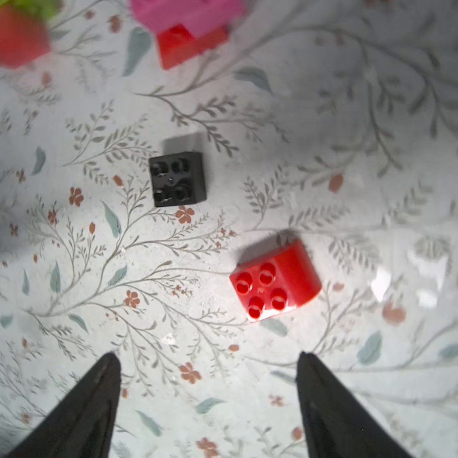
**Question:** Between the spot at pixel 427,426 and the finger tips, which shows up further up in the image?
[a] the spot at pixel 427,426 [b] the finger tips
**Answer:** [b] the finger tips

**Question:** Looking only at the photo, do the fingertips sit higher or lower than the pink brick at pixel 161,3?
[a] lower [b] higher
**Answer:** [a] lower

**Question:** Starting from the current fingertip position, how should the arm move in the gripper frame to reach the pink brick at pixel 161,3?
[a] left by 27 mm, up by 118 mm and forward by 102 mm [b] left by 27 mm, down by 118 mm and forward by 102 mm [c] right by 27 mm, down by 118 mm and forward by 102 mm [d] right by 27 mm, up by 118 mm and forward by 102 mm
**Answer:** [a] left by 27 mm, up by 118 mm and forward by 102 mm

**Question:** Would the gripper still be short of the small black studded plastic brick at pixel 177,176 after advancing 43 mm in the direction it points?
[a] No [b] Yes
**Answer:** [b] Yes

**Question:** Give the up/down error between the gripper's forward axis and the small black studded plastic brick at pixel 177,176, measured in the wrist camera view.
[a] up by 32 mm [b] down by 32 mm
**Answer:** [a] up by 32 mm

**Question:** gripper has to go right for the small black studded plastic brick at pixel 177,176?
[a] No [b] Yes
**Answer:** [a] No

